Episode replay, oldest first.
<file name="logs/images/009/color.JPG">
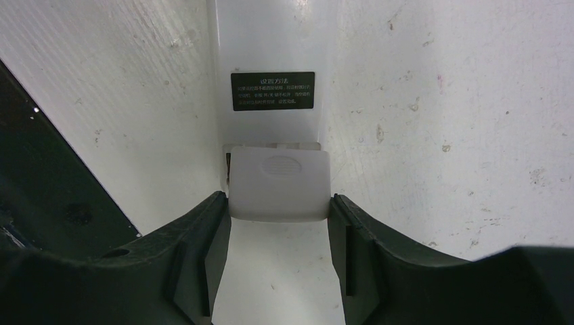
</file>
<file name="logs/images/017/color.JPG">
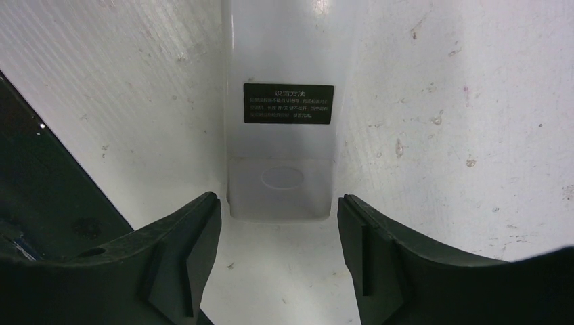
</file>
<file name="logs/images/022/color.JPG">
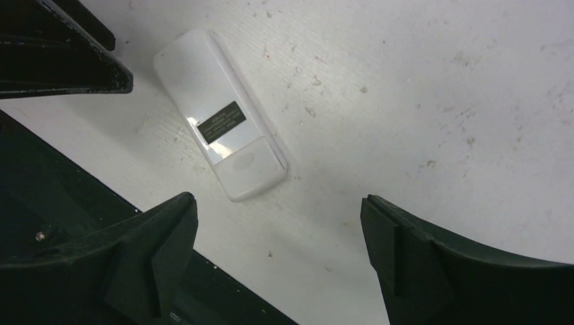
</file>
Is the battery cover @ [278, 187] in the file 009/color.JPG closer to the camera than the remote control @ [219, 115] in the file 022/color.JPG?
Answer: yes
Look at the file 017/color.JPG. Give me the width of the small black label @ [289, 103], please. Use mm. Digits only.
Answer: 16
